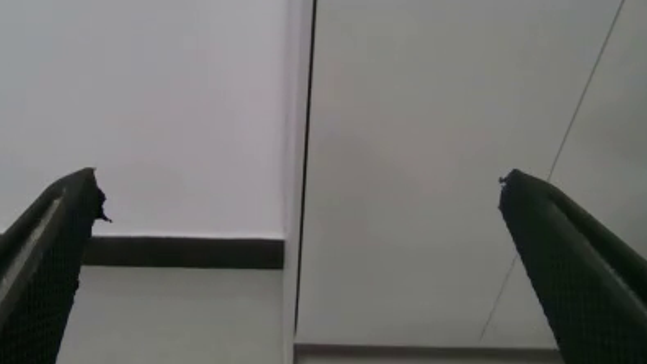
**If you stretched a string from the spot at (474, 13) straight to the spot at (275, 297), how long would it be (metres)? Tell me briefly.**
About 0.497 m apart.

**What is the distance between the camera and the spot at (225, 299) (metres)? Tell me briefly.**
I'd estimate 0.744 m.

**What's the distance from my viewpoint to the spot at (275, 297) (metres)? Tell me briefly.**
Roughly 0.751 m.

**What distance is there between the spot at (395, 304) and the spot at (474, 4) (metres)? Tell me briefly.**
They're about 0.301 m apart.

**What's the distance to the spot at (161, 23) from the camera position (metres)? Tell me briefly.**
The camera is 0.577 m from the spot at (161, 23).

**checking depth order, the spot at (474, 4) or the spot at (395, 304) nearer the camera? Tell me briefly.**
It looks like the spot at (474, 4) is nearer.

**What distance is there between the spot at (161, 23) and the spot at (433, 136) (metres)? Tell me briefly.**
I get 0.332 m.

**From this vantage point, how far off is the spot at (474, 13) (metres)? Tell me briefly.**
Maybe 0.373 m.

